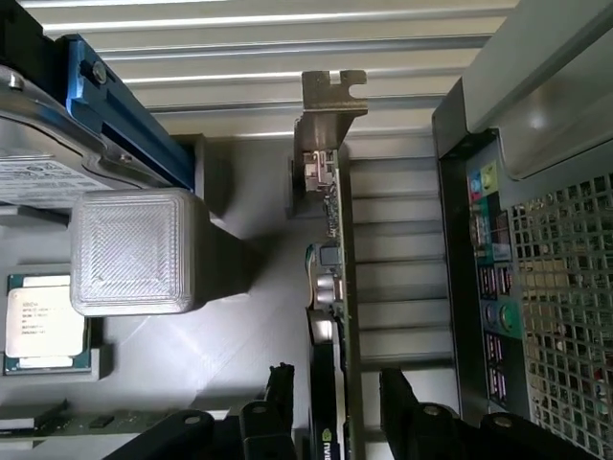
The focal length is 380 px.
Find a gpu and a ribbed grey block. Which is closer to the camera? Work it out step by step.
Gpu: at (333, 287), depth ≈ 14.4 cm
Ribbed grey block: at (134, 251), depth ≈ 8.2 cm
Depths: 8.2 < 14.4
Answer: ribbed grey block
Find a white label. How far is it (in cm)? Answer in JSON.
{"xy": [43, 168], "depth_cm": 13.5}
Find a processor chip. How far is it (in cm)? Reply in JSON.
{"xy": [43, 321], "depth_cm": 20.5}
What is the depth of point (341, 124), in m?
0.12
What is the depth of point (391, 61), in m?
0.24
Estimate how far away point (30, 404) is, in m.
0.21
